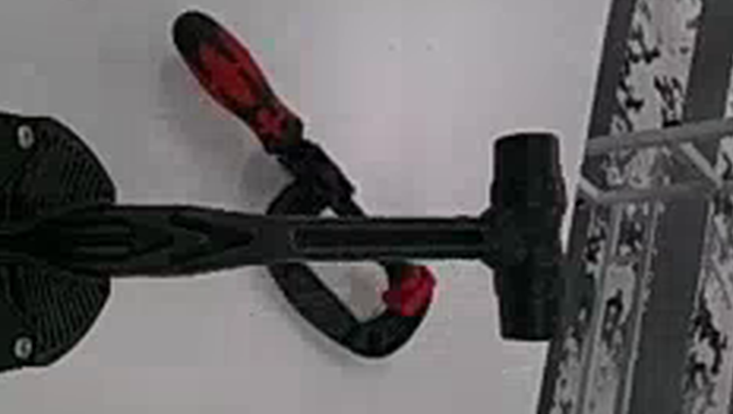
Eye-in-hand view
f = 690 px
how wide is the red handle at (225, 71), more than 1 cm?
yep
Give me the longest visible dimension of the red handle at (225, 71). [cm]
8 cm
